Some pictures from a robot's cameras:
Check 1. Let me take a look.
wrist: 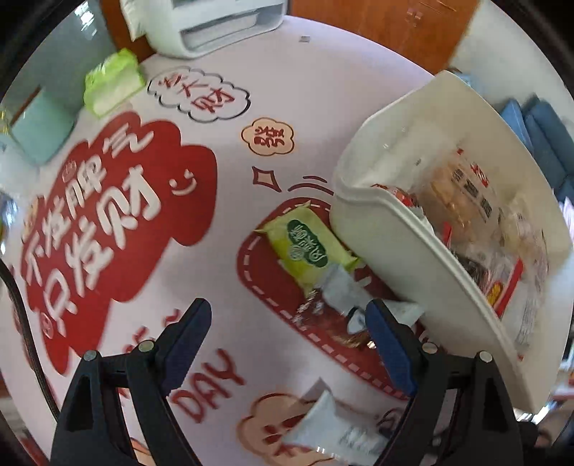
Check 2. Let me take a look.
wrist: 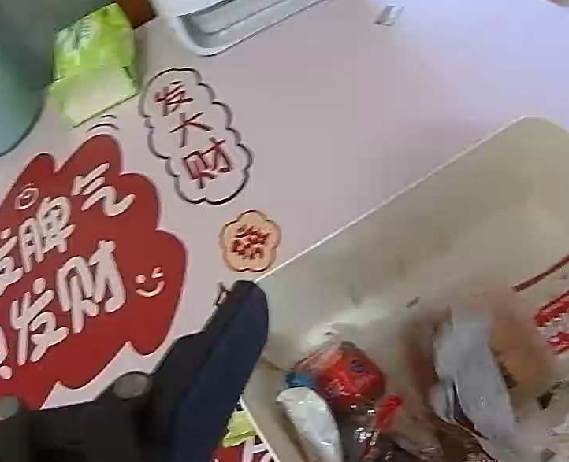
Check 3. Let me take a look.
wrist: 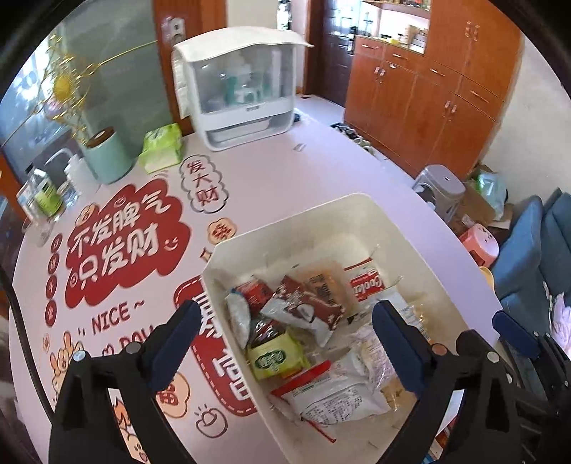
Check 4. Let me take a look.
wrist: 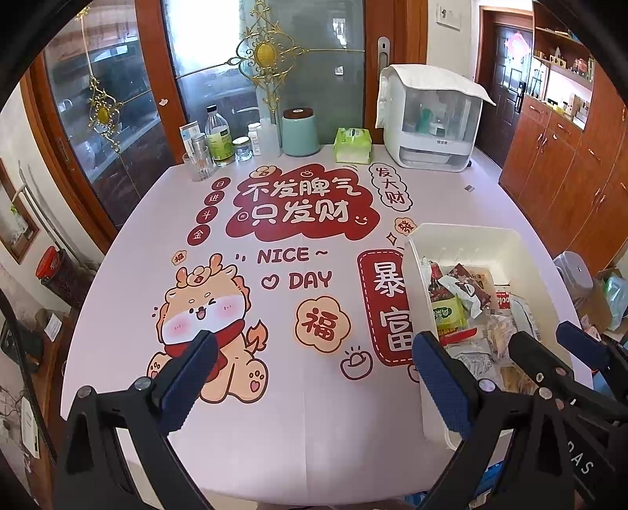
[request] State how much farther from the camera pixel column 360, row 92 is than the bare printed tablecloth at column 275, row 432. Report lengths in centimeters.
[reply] Approx. 35.7 centimetres.
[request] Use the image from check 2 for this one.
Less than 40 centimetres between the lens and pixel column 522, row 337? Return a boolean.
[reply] True
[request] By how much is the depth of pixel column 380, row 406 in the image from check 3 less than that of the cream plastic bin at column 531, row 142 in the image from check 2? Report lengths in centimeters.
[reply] 10.8 centimetres.
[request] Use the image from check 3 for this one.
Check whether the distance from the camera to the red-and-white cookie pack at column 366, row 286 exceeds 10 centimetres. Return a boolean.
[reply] True
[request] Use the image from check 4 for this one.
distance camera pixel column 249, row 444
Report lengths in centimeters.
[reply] Approx. 23.9 centimetres.
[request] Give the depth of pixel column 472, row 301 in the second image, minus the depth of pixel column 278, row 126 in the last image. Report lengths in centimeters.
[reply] -35.1 centimetres.
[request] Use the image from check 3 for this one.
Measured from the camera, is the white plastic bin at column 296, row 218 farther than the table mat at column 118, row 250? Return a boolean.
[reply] False
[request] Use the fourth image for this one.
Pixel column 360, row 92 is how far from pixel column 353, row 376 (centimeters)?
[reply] Approx. 76.9 centimetres.
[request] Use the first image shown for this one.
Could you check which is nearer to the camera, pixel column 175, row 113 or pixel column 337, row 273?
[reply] Pixel column 337, row 273.
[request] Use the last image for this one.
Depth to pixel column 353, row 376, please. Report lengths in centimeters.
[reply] Approx. 29.3 centimetres.
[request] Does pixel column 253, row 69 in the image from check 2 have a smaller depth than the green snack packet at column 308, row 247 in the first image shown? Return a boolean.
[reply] False
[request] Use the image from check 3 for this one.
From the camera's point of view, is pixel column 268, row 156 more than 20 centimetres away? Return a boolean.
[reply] True
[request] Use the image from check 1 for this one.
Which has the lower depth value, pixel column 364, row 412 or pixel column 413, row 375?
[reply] Pixel column 413, row 375.
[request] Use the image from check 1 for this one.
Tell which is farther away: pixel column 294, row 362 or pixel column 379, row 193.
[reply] Pixel column 294, row 362.
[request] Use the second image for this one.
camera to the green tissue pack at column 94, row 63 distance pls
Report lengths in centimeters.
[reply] Approx. 48.6 centimetres.
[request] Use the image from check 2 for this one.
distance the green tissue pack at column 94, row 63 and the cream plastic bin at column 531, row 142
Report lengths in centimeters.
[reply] Approx. 44.5 centimetres.
